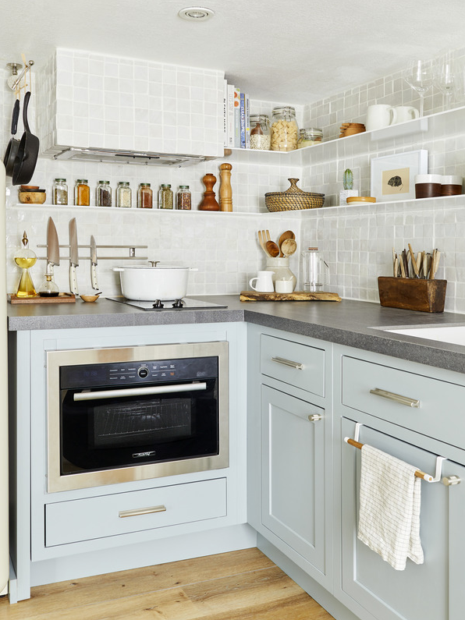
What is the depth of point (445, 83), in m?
2.34
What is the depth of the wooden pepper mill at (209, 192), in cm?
343.2
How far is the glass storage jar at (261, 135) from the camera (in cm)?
340.2
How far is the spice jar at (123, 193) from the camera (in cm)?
325.2
